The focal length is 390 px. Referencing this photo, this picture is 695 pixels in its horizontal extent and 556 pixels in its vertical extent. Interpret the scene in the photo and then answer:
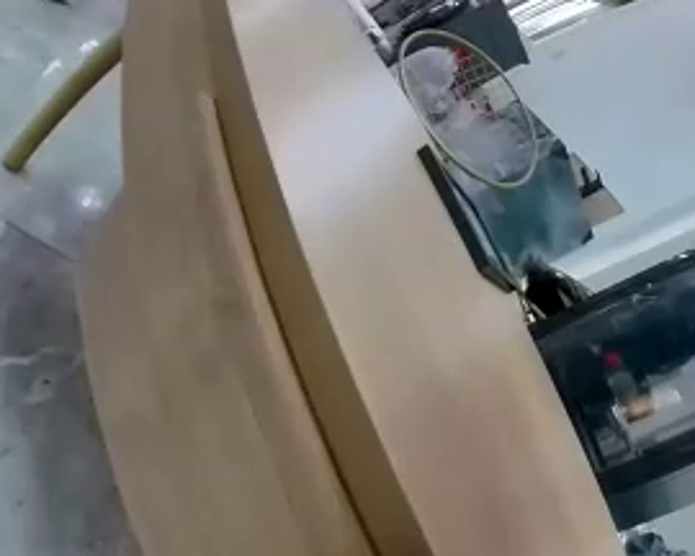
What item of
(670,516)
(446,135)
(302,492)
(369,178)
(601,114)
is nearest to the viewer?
(302,492)

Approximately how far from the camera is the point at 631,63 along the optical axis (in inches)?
85.41

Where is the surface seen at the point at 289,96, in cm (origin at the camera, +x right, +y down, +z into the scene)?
(-2.8, -8.0, 18.0)

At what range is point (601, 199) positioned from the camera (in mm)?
1618

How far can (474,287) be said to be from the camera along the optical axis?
12.76 inches

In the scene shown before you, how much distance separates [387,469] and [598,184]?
196.6 centimetres

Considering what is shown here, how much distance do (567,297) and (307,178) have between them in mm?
1255

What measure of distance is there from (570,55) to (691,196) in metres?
1.916

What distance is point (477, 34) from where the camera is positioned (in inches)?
90.72

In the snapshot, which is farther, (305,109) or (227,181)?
(305,109)

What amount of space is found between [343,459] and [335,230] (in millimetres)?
79

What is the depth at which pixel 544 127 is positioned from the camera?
138.9 centimetres

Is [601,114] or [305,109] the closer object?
[305,109]

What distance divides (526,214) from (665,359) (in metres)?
1.039

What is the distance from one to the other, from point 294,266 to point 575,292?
130.1 centimetres

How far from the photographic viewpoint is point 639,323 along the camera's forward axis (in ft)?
1.853

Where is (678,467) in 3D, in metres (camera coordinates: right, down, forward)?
(0.469, 0.254, 0.373)

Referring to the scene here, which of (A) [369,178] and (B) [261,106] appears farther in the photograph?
(A) [369,178]

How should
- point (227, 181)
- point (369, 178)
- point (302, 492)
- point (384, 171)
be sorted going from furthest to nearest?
point (384, 171) → point (369, 178) → point (227, 181) → point (302, 492)

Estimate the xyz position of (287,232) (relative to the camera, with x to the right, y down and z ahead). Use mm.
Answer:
(-18, -13, 121)

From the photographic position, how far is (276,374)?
0.351 ft

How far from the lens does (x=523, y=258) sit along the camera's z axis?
159.5 centimetres

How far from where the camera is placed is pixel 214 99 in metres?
0.158
